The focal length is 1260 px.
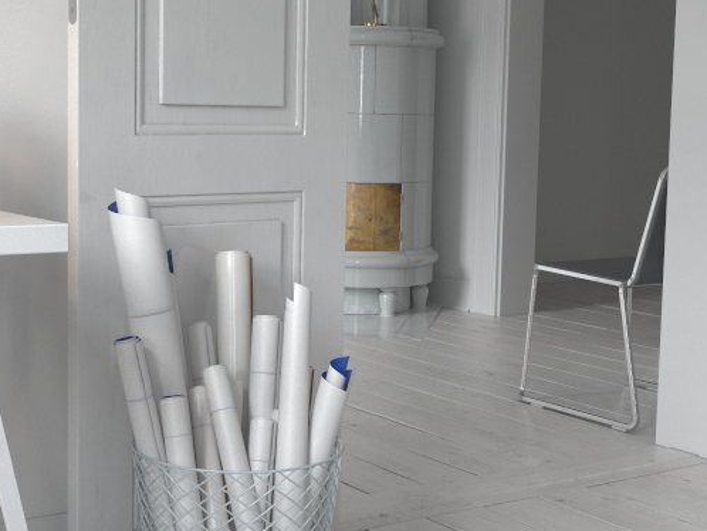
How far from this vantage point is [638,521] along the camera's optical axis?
118 inches

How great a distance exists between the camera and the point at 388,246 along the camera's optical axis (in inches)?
232

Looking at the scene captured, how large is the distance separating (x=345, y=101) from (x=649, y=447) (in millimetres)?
1609

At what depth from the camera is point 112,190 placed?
2.22m

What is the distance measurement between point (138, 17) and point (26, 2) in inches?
8.4

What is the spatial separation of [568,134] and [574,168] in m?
0.20

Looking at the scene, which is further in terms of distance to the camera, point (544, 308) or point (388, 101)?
point (544, 308)

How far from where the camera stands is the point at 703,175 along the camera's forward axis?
3544mm

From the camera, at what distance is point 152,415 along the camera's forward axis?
2.11m

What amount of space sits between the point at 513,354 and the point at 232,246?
2.82 m

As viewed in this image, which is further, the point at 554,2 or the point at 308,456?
the point at 554,2

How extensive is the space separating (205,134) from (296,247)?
0.33m

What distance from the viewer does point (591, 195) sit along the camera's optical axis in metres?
7.52

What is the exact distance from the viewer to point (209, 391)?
222 centimetres

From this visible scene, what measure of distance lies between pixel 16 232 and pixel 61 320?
2.63 ft

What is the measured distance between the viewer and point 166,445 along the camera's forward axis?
2127 millimetres

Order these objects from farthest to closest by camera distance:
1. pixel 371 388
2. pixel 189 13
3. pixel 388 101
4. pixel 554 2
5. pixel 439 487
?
pixel 554 2 → pixel 388 101 → pixel 371 388 → pixel 439 487 → pixel 189 13

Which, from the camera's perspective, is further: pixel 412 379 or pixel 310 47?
pixel 412 379

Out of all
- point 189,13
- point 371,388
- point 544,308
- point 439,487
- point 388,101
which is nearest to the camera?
point 189,13

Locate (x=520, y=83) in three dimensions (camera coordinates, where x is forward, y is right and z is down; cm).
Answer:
(599, 78, -86)

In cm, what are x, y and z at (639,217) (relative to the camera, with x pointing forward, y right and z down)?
(778, 171, -29)

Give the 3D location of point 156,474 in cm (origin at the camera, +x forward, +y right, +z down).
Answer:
(212, -33, 36)

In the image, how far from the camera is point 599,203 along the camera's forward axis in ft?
24.8
